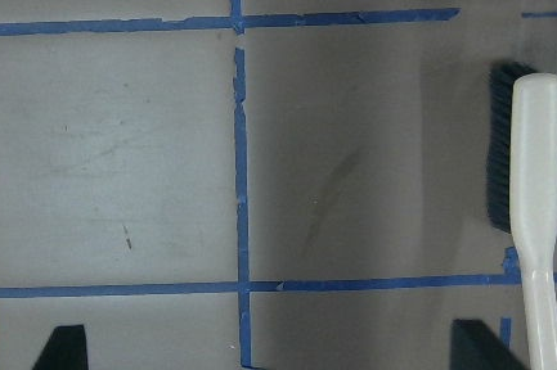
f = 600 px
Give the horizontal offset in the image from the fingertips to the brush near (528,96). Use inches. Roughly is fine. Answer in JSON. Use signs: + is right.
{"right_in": 9}
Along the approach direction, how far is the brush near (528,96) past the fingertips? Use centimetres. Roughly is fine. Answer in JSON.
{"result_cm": 30}
